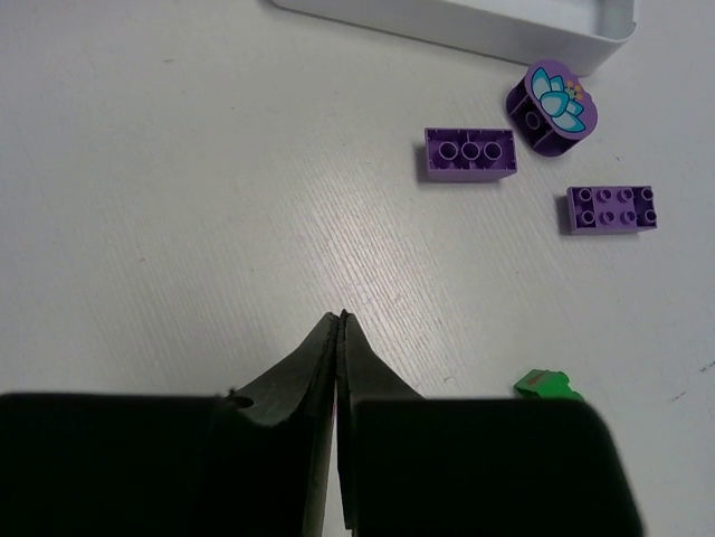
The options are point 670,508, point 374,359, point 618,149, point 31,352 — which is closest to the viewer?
point 374,359

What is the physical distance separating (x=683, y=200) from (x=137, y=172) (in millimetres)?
406

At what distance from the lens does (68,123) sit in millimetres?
298

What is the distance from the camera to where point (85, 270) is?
0.285 metres

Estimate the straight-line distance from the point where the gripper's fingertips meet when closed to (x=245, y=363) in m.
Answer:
0.158

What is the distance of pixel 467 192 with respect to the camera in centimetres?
31.9

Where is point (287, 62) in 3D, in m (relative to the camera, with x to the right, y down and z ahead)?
(-0.052, -0.157, 0.320)

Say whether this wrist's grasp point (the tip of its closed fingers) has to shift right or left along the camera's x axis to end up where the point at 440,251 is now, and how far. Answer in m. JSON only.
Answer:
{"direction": "right", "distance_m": 0.065}

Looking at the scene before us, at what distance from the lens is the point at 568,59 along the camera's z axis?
32.5 centimetres

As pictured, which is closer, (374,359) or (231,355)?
(374,359)

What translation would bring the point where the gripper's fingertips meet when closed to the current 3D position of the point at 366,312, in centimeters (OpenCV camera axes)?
(1.3, 0.9, 15.0)

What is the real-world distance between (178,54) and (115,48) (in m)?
0.044

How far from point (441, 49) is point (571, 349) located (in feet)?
0.800

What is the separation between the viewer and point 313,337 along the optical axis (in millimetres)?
121

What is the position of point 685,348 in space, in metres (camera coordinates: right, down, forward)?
(0.241, 0.054, 0.319)

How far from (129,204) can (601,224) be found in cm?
32.7

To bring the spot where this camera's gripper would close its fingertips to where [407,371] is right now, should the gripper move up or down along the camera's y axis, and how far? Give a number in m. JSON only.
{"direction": "down", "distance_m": 0.049}

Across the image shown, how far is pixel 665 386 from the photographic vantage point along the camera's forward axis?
313 millimetres

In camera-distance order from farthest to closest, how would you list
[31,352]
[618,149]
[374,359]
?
1. [618,149]
2. [31,352]
3. [374,359]

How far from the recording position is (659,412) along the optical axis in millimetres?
310

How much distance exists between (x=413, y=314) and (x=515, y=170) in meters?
0.122

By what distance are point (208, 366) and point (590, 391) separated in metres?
0.264

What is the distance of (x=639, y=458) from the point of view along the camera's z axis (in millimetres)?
303

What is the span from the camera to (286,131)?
313 mm

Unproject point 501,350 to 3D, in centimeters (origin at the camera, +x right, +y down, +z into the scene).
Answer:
(10.0, 5.3, 30.5)

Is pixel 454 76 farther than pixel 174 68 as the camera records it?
Yes

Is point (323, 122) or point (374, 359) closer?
point (374, 359)
